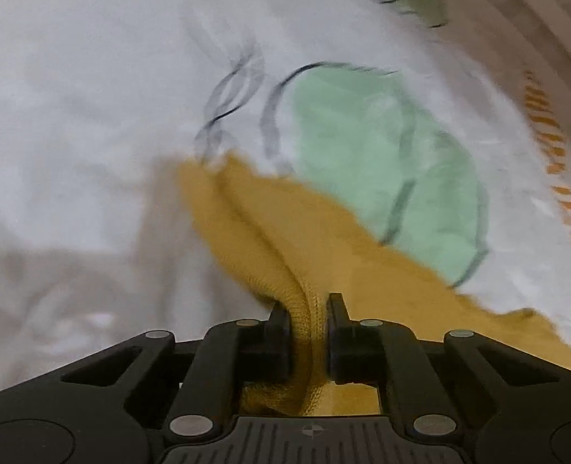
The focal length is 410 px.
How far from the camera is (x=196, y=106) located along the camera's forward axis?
26.4 centimetres

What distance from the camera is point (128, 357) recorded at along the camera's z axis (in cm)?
8.8

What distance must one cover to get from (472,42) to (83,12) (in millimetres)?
754

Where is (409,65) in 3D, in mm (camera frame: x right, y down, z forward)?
(158, -215, 483)

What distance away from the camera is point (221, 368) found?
82 millimetres

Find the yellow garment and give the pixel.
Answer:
[278, 249]

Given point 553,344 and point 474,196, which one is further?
point 474,196

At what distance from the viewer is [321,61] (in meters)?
0.374

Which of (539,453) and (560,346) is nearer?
(539,453)

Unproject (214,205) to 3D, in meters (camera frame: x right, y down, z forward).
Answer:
(-0.035, -0.013, 0.201)

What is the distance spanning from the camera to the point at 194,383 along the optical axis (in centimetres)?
7.7

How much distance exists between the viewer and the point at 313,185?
283 mm

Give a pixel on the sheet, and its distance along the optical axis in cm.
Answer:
[38,61], 20.0 cm

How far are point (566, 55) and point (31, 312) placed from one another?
1.264m

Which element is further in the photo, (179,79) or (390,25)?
(390,25)

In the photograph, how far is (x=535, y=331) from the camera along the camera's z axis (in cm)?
31.4

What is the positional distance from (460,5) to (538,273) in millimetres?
692

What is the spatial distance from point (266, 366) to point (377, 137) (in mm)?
288

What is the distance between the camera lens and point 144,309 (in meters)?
0.177
